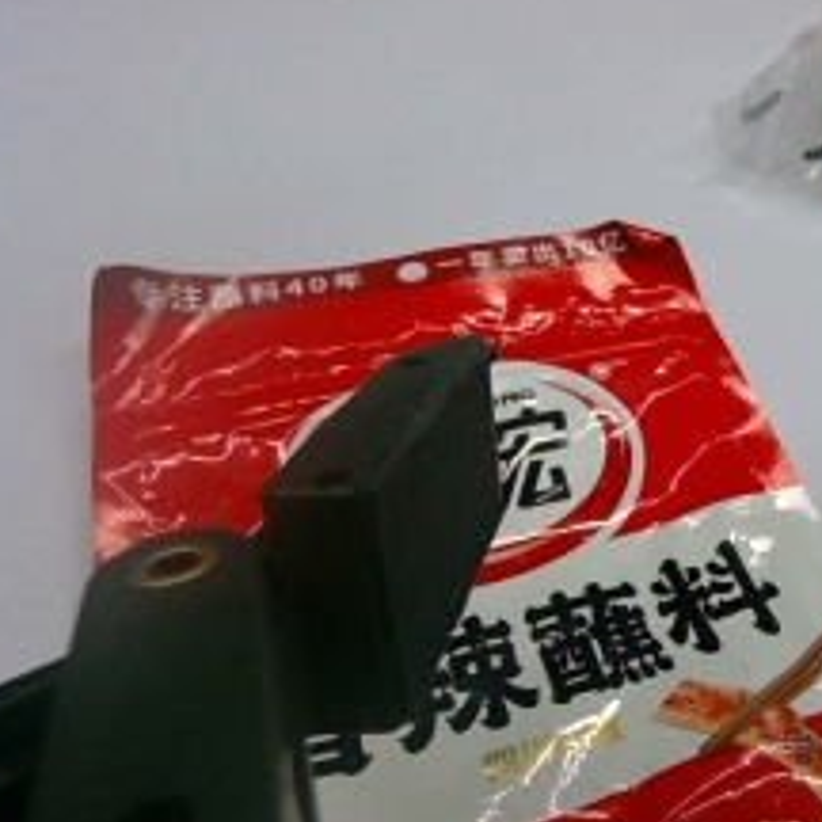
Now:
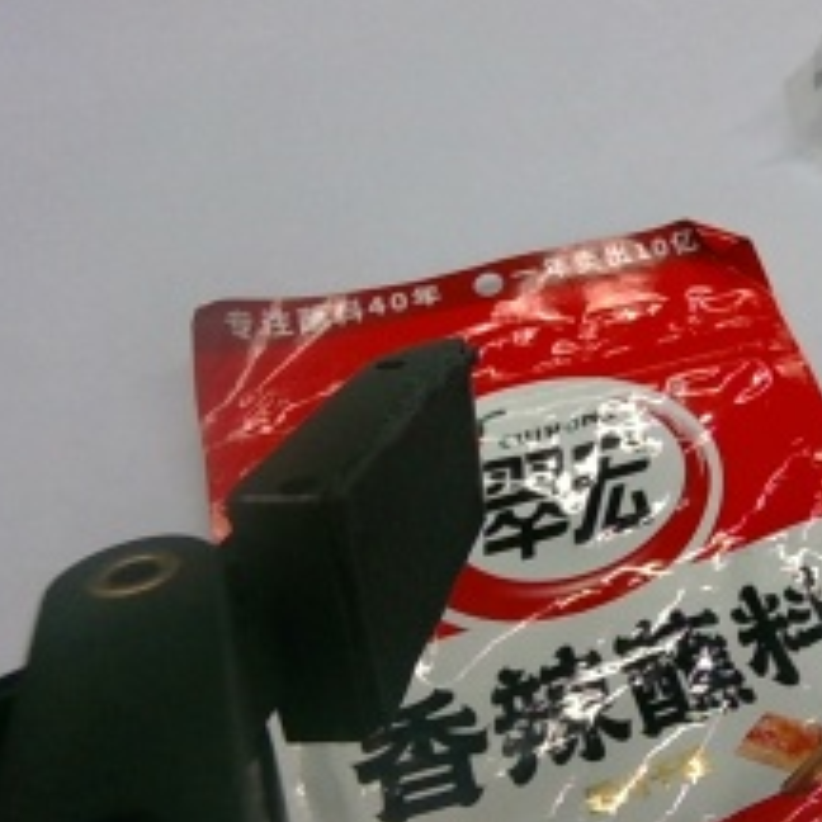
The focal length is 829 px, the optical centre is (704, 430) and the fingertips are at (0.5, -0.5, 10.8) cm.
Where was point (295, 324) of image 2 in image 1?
[206, 299]
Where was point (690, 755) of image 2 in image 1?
[602, 721]
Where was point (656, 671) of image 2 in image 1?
[568, 641]
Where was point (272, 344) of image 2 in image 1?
[177, 316]
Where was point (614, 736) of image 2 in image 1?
[520, 703]
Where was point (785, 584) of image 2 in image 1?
[708, 557]
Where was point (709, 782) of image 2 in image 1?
[622, 747]
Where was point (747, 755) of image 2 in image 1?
[664, 721]
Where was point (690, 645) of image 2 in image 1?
[606, 615]
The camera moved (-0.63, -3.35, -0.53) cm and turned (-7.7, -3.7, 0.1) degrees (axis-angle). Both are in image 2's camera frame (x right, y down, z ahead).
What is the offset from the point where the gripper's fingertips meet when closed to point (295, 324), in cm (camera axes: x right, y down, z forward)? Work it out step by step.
In image 1: (206, 299)
Lens distortion: small
Corrected for the turn = (206, 299) rotated by (7.7, 3.7, -0.1) degrees = (262, 189)
Disparity in y = 189 − 324 = -135 px
Pixels from centre = 189 − 430 = -241 px
Depth = (focal length × move down − pixels from centre × move ahead) / disparity = (829 × (-3.35) − (-241) × (-0.53)) / (-135) = (-2777.15 − 127.73) / (-135) = -2904.88 / (-135) = 21.5 cm
Right of the camera = (x − centre x) × depth / focal length = (295 − 704) × 21.5 / 829 = -10.6 cm
Down from the camera = (y − centre y) × depth / focal length = (324 − 430) × 21.5 / 829 = -2.7 cm
Offset = (right, down, depth) − fingertips = (-10.6, -2.7, 21.5) − (0.5, -0.5, 10.8) = (-11.1, -2.2, 10.7) cm
Would the fingertips close on that exact spot? no
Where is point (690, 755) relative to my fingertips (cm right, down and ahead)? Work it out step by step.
In image 1: (602, 721)
Lens distortion: small
Corrected for the turn = (602, 721) rotated by (7.7, 3.7, -0.1) degrees = (659, 600)
Disparity in y = 600 − 755 = -155 px
Pixels from centre = 600 − 430 = 170 px
Depth = (focal length × move down − pixels from centre × move ahead) / disparity = (829 × (-3.35) − 170 × (-0.53)) / (-155) = (-2777.15 − (-90.1)) / (-155) = -2687.05 / (-155) = 17.3 cm
Right of the camera = (x − centre x) × depth / focal length = (690 − 704) × 17.3 / 829 = -0.3 cm
Down from the camera = (y − centre y) × depth / focal length = (755 − 430) × 17.3 / 829 = 6.8 cm
Offset = (right, down, depth) − fingertips = (-0.3, 6.8, 17.3) − (0.5, -0.5, 10.8) = (-0.8, 7.3, 6.5) cm
Would the fingertips close on that exact spot? no
